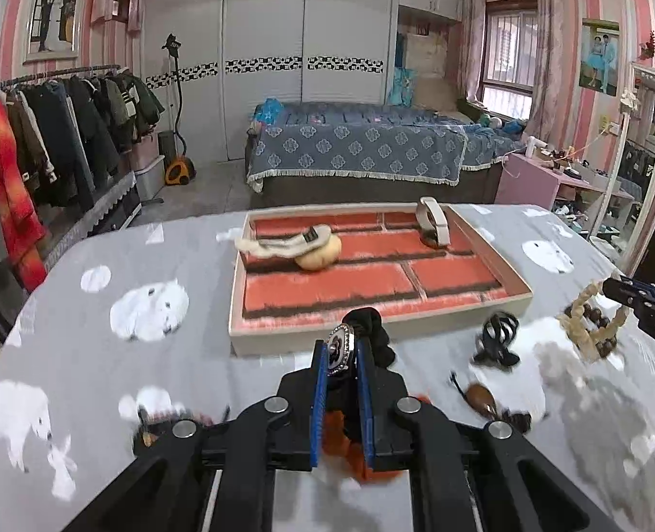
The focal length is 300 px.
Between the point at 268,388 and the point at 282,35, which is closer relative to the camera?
the point at 268,388

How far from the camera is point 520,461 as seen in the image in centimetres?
4.4

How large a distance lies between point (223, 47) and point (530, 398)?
3696 millimetres

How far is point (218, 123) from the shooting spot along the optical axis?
301.2cm

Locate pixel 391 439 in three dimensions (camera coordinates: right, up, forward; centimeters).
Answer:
(1.5, -4.2, 6.2)

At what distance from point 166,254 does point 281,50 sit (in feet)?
10.888

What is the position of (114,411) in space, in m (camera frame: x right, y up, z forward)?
(-0.195, -0.129, 0.193)

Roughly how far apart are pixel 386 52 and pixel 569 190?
8.557ft

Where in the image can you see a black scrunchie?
(375, 328)

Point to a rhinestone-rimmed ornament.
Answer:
(340, 349)

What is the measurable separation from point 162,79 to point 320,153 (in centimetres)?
260.0

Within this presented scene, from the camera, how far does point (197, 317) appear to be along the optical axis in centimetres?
29.8

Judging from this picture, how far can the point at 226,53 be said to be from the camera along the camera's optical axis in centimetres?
255.9

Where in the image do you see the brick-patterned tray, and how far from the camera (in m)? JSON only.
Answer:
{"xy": [505, 267], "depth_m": 0.333}

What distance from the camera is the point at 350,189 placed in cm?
170.0

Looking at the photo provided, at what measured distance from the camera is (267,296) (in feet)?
1.071

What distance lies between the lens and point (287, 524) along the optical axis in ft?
0.460

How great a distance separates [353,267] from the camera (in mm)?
372

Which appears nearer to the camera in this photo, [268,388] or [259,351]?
[268,388]

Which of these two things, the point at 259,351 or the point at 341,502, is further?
the point at 259,351
